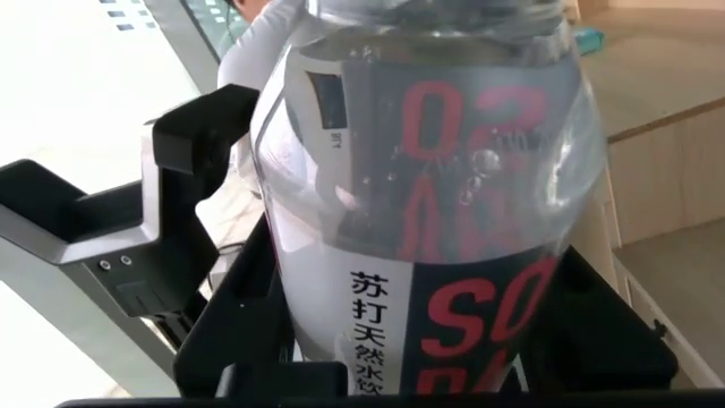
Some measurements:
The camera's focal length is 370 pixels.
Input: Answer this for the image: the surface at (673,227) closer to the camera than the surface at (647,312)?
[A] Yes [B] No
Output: B
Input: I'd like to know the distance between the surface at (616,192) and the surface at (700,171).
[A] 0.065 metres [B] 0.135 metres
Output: B
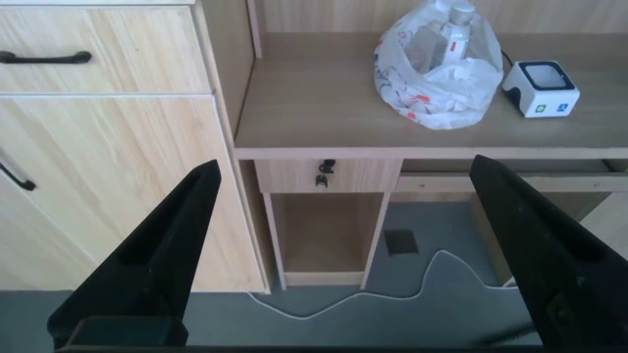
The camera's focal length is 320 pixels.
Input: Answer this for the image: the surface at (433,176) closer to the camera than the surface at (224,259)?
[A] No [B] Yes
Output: B
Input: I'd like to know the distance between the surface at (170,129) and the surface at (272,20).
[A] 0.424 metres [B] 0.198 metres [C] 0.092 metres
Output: A
